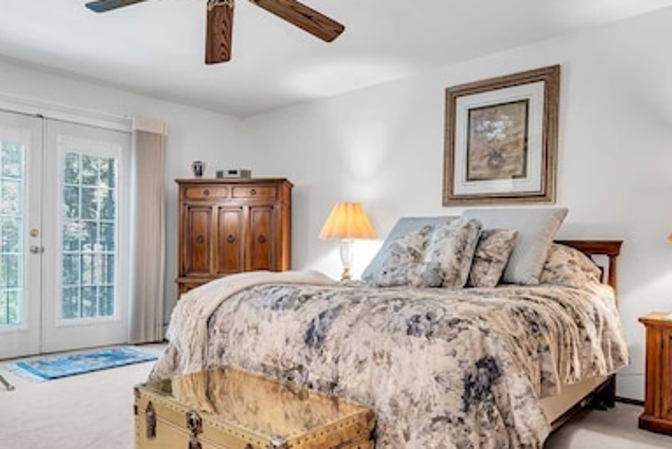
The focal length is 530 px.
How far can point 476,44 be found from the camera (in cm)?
397

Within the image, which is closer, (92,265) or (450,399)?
(450,399)

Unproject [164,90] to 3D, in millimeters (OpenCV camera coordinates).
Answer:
(-1625, -1253, 4892)

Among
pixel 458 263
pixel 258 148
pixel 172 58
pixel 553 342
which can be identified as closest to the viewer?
pixel 553 342

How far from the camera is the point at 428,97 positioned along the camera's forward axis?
4523 mm

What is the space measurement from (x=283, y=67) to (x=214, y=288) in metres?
2.32

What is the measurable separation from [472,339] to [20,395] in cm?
289

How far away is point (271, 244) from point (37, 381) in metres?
2.26

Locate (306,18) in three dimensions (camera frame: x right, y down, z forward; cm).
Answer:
(-16, -99, 260)

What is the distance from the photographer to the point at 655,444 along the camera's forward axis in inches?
108

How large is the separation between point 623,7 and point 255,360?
303cm

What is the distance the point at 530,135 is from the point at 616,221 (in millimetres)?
830

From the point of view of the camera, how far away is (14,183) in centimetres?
418

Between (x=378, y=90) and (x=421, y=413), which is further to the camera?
(x=378, y=90)

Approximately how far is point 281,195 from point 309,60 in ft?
4.32

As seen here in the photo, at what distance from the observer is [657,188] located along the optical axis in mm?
3468

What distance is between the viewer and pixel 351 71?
449 centimetres

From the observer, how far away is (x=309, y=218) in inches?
207

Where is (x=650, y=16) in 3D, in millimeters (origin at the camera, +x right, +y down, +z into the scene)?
(1899, -1262, 3524)

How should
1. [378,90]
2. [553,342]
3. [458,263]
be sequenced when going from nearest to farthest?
[553,342] → [458,263] → [378,90]

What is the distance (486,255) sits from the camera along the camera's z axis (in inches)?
125

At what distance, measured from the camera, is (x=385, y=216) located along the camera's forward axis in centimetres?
470

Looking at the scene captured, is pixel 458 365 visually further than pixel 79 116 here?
No
